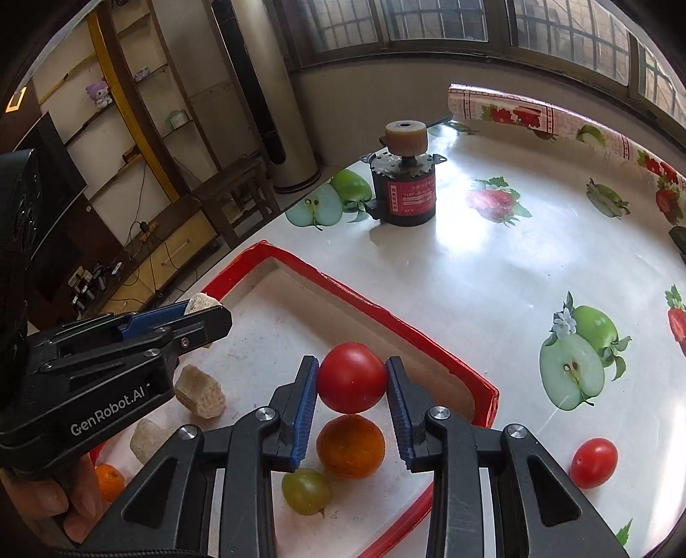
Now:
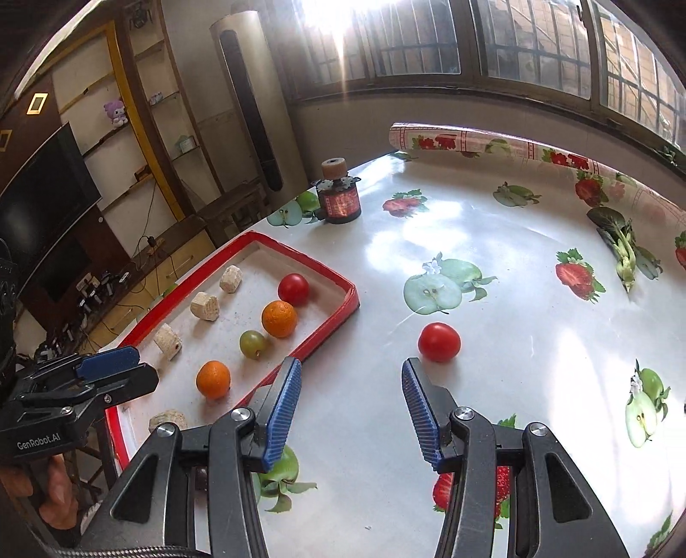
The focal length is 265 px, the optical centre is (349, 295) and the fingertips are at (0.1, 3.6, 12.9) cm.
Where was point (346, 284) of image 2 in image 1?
[480, 386]
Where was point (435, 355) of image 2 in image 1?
[589, 483]
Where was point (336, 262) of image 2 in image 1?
[423, 303]
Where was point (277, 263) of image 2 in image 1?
[312, 298]
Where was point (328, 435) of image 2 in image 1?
out of view
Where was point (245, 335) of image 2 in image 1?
[292, 481]
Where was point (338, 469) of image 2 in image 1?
out of view
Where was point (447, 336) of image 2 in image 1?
[607, 459]
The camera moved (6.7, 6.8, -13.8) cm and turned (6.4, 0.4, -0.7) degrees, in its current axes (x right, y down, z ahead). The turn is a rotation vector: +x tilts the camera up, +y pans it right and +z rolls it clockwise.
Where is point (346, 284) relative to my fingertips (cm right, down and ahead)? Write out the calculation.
Match in image 1: (480, 386)
Lens distortion: large, but it mostly cancels out here
Without the rotation = (480, 386) rotated by (-6.4, -0.4, 0.7) degrees = (482, 422)
Shift in y = 422 - 284 = 138 px
Pixels from centre = 422 - 295 = 127 px
Depth = (focal length · move down - pixels from centre · move ahead) / shift = (265 · 6.8 - 127 · (-13.8)) / 138 = (1802 - (-1752.6)) / 138 = 3554.6 / 138 = 25.8 cm
Right of the camera = (x - centre x) · depth / focal length = (346 - 349) · 25.8 / 265 = -0.3 cm
Down from the camera = (y - centre y) · depth / focal length = (284 - 295) · 25.8 / 265 = -1.1 cm
Offset = (right, down, depth) - fingertips = (-0.3, -1.1, 25.8) - (0.1, 3.6, 12.9) = (-0.4, -4.7, 12.9) cm
Is that point where the fingertips would close? no
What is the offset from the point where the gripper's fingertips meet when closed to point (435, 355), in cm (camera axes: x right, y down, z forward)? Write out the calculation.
Match in image 1: (589, 483)
Lens distortion: too large to triangulate
Estimated depth ≈ 19.7 cm
Right of the camera ≈ 6.7 cm
Down from the camera ≈ 4.7 cm
Offset = (right, down, depth) - fingertips = (6.7, 4.7, 19.7) - (0.1, 3.6, 12.9) = (6.6, 1.1, 6.8) cm
Is that point where the fingertips would close? no
